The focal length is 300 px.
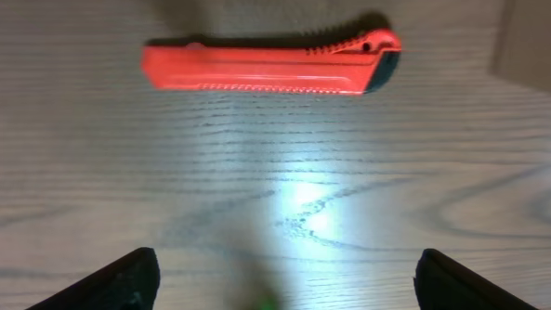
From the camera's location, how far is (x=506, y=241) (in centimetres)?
26.6

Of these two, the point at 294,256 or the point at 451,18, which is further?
the point at 294,256

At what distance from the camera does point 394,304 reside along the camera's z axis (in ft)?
0.965

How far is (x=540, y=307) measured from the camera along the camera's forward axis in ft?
1.029

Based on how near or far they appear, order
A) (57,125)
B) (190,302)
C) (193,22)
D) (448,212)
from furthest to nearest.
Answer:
1. (190,302)
2. (448,212)
3. (57,125)
4. (193,22)

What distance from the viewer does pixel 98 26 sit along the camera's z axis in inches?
6.69

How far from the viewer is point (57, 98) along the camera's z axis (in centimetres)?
18.6

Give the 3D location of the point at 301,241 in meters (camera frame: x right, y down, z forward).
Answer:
(0.022, 0.072, 0.248)

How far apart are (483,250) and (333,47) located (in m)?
0.239

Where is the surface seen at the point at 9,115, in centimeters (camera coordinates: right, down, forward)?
(-16.2, -2.4, 18.8)

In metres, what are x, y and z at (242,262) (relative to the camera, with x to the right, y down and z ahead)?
(-0.027, 0.090, 0.253)

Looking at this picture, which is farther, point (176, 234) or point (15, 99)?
point (176, 234)

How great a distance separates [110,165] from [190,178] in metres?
0.053

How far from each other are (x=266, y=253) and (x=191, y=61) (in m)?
0.162

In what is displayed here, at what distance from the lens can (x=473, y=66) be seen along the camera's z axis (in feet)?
0.633

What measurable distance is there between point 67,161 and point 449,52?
25.9cm

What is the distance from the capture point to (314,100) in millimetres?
196

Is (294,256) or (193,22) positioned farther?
(294,256)

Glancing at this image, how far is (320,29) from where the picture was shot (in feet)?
0.582

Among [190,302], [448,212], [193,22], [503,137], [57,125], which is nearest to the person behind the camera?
[193,22]

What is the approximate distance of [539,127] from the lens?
0.710 feet

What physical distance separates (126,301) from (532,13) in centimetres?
25.5

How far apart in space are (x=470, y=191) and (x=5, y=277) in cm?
37.9
